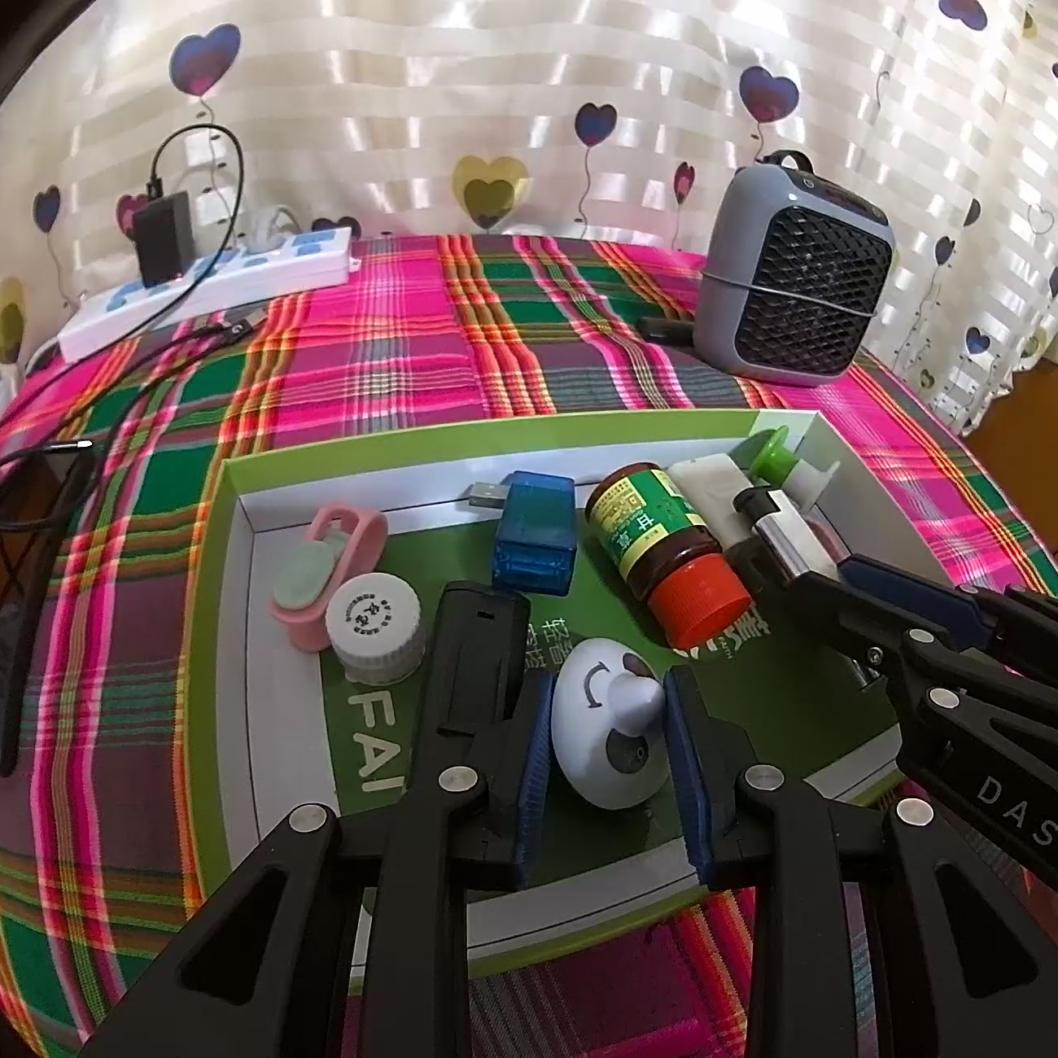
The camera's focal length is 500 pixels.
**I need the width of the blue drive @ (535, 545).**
around 0.022 metres

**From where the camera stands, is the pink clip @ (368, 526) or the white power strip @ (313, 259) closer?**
the pink clip

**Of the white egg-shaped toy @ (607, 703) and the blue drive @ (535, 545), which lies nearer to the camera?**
the white egg-shaped toy

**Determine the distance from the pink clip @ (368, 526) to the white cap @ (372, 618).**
around 0.031 metres

